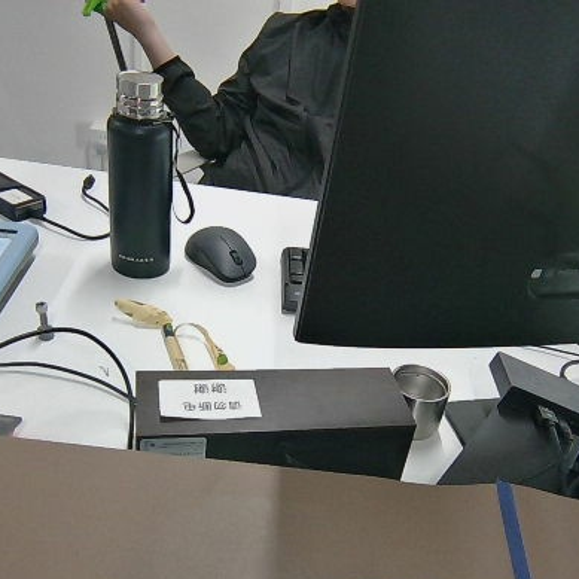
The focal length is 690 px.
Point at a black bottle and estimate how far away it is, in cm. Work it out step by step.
Position in the image: (139, 122)
Endpoints: (140, 72), (140, 277)
Span in pixels = 277 - 72 = 205 px
Physical span ≈ 22.9 cm
Depth = focal length * physical span / span in pixels = 690 * 22.9 / 205 = 77.1 cm
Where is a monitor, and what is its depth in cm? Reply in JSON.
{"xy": [523, 142], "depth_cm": 44.4}
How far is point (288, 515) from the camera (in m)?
0.43
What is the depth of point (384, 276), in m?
0.49
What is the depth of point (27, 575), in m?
0.37
